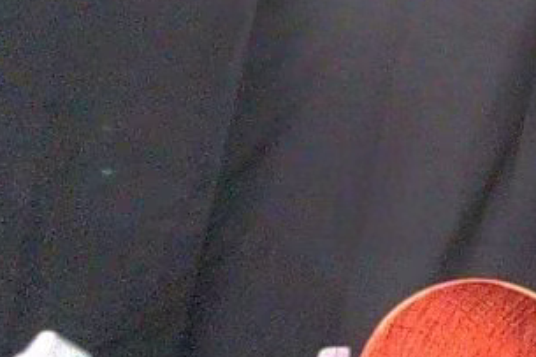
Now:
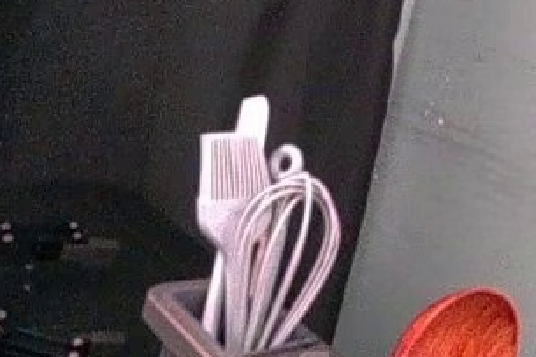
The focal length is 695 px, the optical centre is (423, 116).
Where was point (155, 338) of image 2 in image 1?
out of view
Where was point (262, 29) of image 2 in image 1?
[451, 254]
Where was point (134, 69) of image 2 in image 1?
[326, 288]
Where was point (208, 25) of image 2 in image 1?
[399, 248]
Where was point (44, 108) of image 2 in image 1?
[241, 321]
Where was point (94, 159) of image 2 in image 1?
out of view
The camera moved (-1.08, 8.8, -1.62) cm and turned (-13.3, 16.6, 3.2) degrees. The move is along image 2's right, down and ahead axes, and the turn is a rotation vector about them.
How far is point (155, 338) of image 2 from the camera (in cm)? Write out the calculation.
Match in image 1: out of view, so can't triangulate
Estimated depth ≈ 58.0 cm
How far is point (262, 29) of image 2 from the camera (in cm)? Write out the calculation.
Match in image 1: (451, 254)
Lens distortion: small
Corrected for the turn = (451, 254) rotated by (13.3, -16.6, -3.2) degrees = (250, 95)
Parallax in y = 95 - 29 = 66 px
Pixels from centre = 95 - 116 = -21 px
Depth = (focal length * move down - pixels from centre * move ahead) / parallax = (695 * 8.8 - (-21) * (-1.62)) / 66 = (6116 - 34.02) / 66 = 6081.98 / 66 = 92.2 cm
